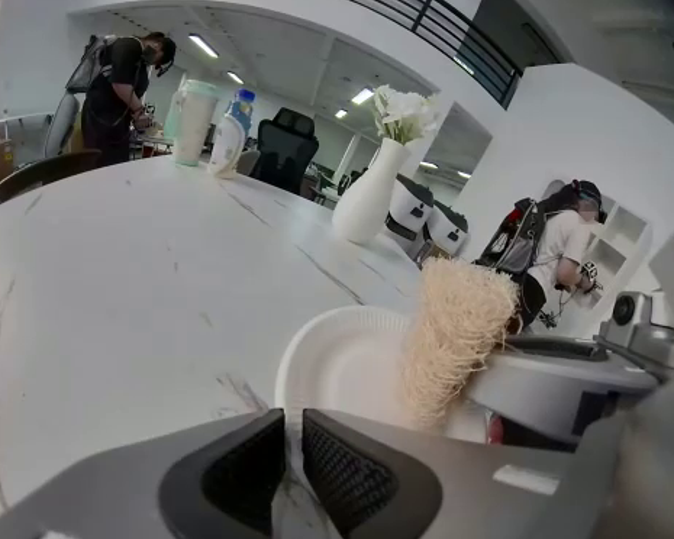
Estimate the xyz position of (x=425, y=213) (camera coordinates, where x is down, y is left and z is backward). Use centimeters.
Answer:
(-57.6, -90.6, -224.7)

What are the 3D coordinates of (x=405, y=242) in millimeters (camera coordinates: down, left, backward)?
(-290, -725, -2372)

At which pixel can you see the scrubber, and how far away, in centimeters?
(454, 328), 8.4 centimeters

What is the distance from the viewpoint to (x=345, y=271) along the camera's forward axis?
0.31m

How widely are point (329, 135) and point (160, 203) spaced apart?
5.65 m

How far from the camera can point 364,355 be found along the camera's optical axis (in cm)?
16.0

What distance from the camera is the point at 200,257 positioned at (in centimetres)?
18.0

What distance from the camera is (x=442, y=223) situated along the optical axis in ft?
7.86

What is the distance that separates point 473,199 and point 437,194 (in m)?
2.38

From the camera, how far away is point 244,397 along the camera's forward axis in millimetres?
98

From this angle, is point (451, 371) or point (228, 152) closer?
point (451, 371)

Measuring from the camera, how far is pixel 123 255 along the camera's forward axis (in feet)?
0.42

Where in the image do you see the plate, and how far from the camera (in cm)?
(348, 365), 14.8 cm

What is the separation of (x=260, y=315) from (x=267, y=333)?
1.9 centimetres

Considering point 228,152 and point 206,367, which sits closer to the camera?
point 206,367

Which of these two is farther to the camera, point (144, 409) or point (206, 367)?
point (206, 367)

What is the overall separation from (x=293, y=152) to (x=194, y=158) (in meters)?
1.50

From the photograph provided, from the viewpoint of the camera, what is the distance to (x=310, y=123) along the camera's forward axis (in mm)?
1728

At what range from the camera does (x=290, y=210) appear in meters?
0.44
